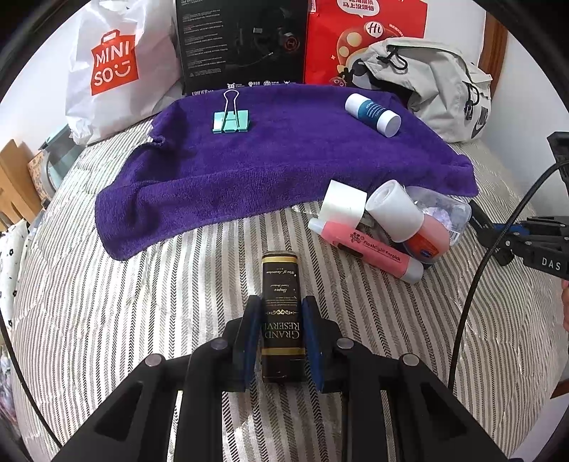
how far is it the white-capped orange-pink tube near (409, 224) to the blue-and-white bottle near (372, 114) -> 19 centimetres.
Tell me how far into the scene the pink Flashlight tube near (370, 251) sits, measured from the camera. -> 14 centimetres.
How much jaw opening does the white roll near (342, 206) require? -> 3 centimetres.
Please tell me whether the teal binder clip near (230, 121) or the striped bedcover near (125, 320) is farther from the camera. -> The teal binder clip.
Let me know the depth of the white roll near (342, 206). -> 14 centimetres.
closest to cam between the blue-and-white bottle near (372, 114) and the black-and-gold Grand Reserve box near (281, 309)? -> The black-and-gold Grand Reserve box.
